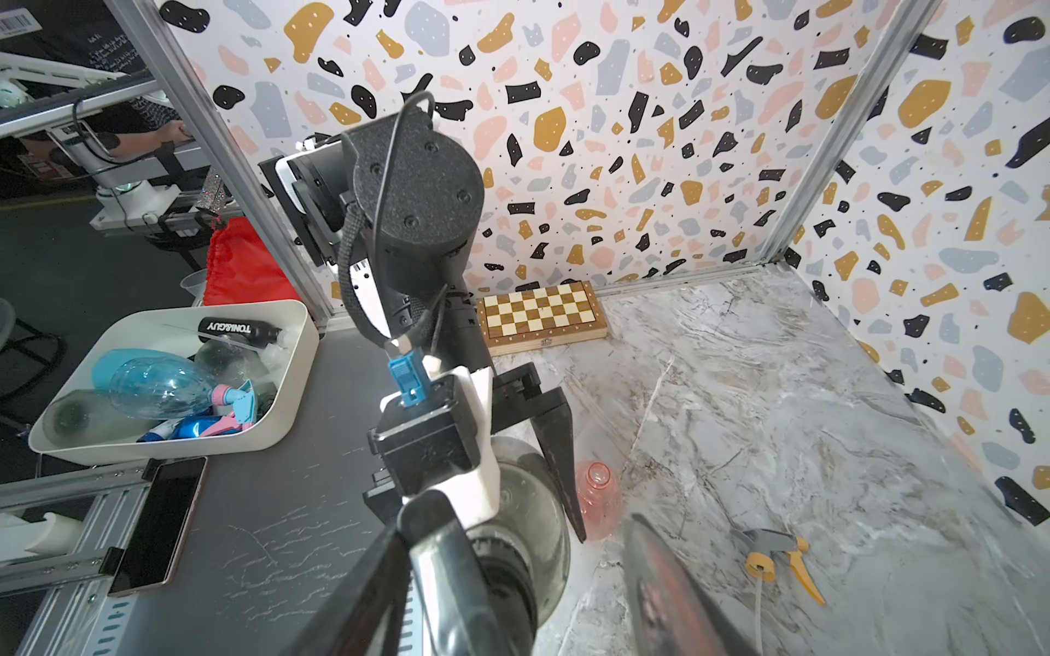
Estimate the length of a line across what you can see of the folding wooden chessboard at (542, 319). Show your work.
True size ~ 12.0 cm
Endpoints: (537, 288), (547, 346)
Size in pixels = sqrt((547 - 537)**2 + (346 - 288)**2) = 59 px
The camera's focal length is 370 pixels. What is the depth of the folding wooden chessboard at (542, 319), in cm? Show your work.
Distance from the camera = focal length * true size / size in pixels = 370 * 12.0 / 59 = 75.3 cm
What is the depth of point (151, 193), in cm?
97.7
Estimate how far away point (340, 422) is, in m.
0.617
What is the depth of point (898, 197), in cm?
60.9
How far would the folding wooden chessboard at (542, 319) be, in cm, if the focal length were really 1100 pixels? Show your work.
Distance from the camera = focal length * true size / size in pixels = 1100 * 12.0 / 59 = 223.7 cm
